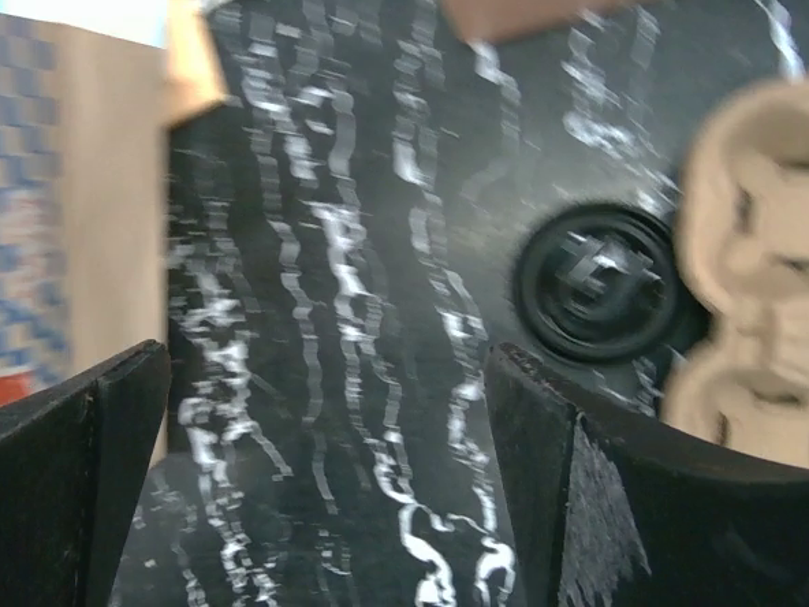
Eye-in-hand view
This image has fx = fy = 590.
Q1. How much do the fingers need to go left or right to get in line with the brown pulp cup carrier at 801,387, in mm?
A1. Approximately 196 millimeters right.

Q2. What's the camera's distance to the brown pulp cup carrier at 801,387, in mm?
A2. Maybe 246 millimeters.

